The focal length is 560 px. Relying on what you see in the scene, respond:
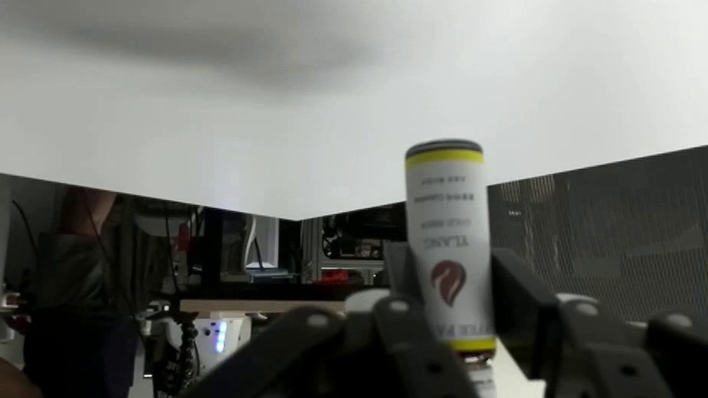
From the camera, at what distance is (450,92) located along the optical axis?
23.4 cm

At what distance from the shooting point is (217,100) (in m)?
0.242

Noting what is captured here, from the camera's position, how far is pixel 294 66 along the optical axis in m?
0.210

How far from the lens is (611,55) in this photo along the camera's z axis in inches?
7.97

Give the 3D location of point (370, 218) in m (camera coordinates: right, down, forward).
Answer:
(0.099, 0.119, 3.389)

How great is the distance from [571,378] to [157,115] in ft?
0.708

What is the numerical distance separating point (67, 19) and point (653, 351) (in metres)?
0.185

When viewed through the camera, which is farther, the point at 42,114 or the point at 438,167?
the point at 42,114

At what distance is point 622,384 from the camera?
93 millimetres

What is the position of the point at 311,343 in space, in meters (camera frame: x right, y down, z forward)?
(-0.008, 0.028, 0.110)

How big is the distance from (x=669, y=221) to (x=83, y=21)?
1.380 ft

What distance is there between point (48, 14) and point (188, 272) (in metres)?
1.401

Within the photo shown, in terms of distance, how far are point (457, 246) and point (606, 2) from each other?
0.283 feet

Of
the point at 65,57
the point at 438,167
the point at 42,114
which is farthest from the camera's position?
the point at 42,114

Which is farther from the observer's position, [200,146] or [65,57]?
[200,146]

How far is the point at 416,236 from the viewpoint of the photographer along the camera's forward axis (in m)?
0.160

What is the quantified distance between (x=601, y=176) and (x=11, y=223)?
1772 millimetres

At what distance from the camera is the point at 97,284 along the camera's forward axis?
177.4 centimetres

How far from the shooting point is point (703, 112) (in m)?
0.258

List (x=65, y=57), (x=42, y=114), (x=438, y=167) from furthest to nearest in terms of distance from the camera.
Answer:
(x=42, y=114), (x=65, y=57), (x=438, y=167)

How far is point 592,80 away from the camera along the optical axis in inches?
8.77

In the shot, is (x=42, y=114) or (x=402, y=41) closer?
(x=402, y=41)

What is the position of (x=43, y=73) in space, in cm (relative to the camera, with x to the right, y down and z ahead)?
(-11.8, -4.8, 21.5)
